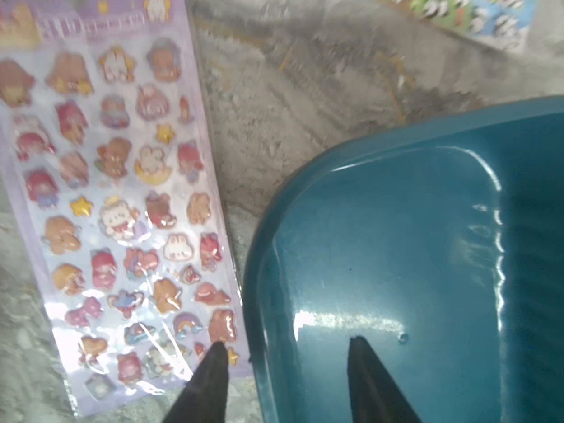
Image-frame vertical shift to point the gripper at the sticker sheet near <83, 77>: up
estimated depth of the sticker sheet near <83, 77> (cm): 14.0
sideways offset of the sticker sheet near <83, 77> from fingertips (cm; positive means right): -9.4
